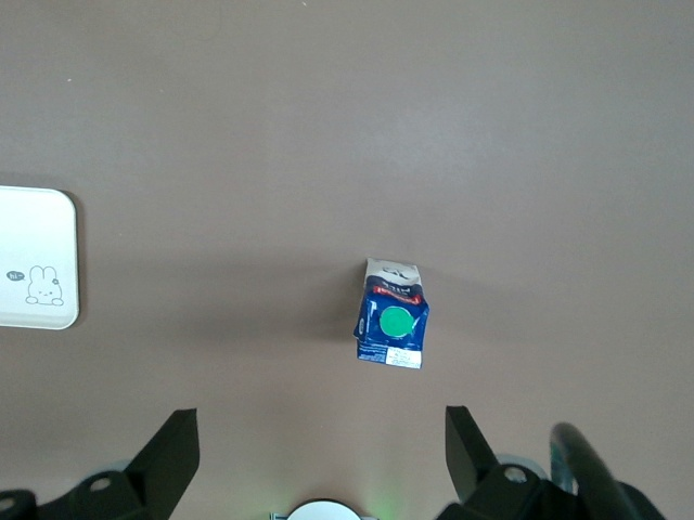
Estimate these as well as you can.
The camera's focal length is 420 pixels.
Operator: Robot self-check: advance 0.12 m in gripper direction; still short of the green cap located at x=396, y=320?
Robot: yes
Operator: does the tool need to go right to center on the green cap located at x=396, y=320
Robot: yes
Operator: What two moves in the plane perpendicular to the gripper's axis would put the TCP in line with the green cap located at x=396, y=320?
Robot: 0.063 m to the right; 0.036 m down
